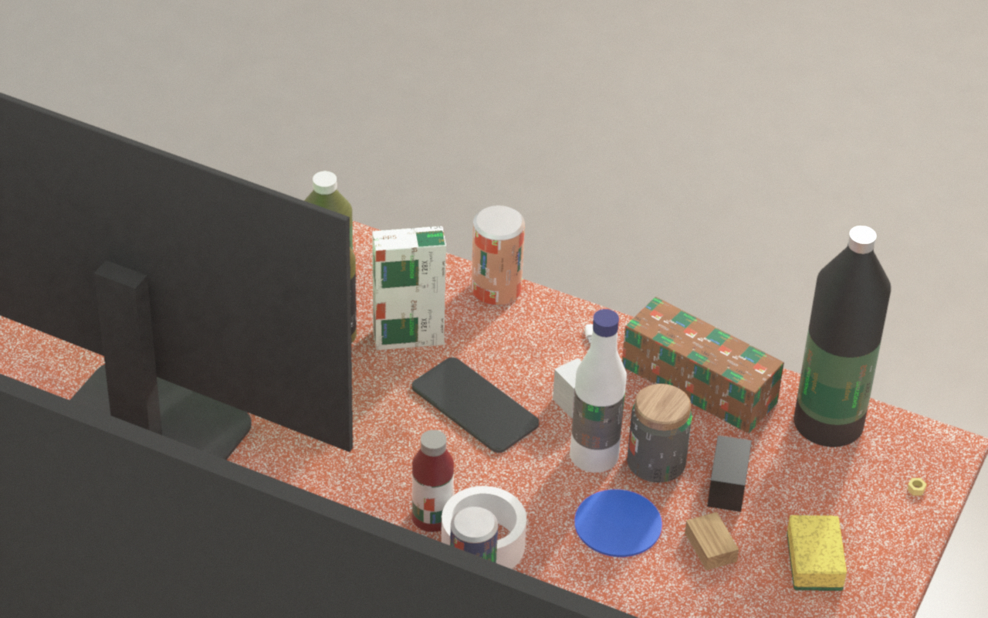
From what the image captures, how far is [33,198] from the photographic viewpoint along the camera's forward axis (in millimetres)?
2711

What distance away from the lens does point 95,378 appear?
2.96 meters

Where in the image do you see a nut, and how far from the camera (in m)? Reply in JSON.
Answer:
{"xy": [918, 483], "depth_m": 2.878}

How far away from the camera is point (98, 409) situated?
2.92m

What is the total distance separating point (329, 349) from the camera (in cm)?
263.8

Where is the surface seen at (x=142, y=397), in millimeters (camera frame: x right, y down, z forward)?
(-416, 105, 2809)

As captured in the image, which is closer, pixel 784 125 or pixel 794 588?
pixel 794 588

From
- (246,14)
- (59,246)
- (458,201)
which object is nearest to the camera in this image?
(59,246)

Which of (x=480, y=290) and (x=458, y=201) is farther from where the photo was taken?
(x=458, y=201)

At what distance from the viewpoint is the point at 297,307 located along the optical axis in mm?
2618

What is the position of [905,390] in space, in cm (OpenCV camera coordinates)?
(67.3, 13.3, 387.6)

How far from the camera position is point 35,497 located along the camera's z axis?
241.9 centimetres

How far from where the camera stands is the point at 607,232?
4.14 m

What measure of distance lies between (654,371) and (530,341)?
6.71 inches

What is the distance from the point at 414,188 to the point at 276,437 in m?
1.36

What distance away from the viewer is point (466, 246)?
13.453 ft

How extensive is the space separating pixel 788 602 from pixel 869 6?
2.15 meters

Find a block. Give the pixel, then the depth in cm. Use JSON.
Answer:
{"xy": [711, 541], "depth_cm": 277.7}

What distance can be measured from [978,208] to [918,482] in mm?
1434
